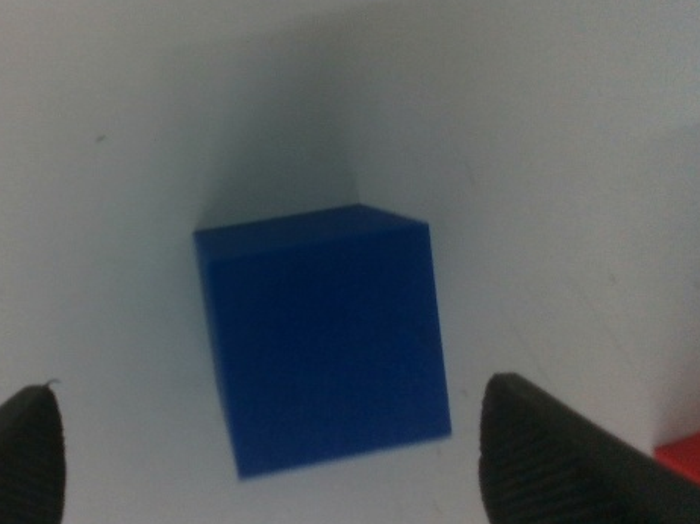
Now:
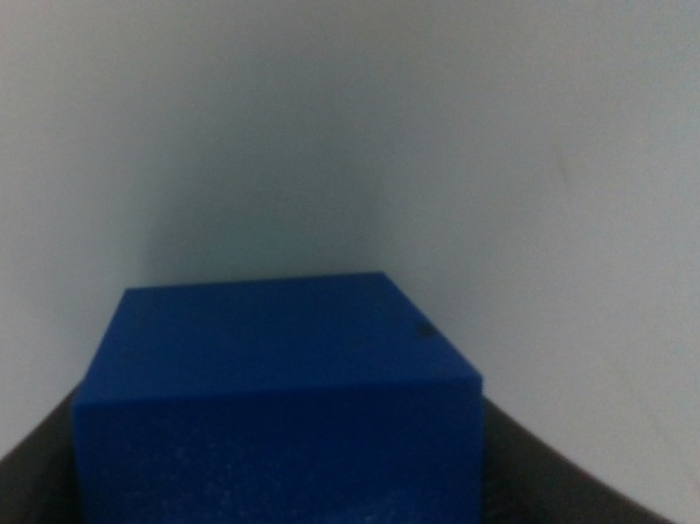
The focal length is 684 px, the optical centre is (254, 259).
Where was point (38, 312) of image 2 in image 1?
[79, 284]
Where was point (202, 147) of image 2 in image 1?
[212, 160]
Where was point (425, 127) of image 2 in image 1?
[373, 152]
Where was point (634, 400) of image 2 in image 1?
[525, 361]
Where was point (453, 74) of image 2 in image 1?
[393, 115]
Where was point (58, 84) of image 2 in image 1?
[107, 109]
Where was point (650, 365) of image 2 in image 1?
[536, 334]
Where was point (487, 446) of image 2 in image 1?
on the gripper
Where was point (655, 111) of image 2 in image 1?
[533, 146]
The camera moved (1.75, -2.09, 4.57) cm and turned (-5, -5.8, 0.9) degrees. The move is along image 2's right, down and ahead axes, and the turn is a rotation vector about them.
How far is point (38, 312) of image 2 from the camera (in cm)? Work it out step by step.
Same point in image 1: (79, 284)
Lens distortion: small
Without the rotation = (79, 284) rotated by (5, 5.8, -0.9) degrees = (151, 226)
Shift in x = 151 - 38 = 113 px
Pixels from centre = 151 - 254 = -103 px
Depth = (focal length * move right - pixels from centre * move ahead) / shift = (684 * 1.75 - (-103) * 4.57) / 113 = (1197 - (-470.71)) / 113 = 1667.71 / 113 = 14.8 cm
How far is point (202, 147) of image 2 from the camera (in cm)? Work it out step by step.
Same point in image 1: (212, 160)
Lens distortion: small
Without the rotation = (212, 160) rotated by (5, 5.8, -0.9) degrees = (279, 98)
Shift in x = 279 - 202 = 77 px
Pixels from centre = 279 - 254 = 25 px
Depth = (focal length * move right - pixels from centre * move ahead) / shift = (684 * 1.75 - 25 * 4.57) / 77 = (1197 - 114.25) / 77 = 1082.75 / 77 = 14.1 cm
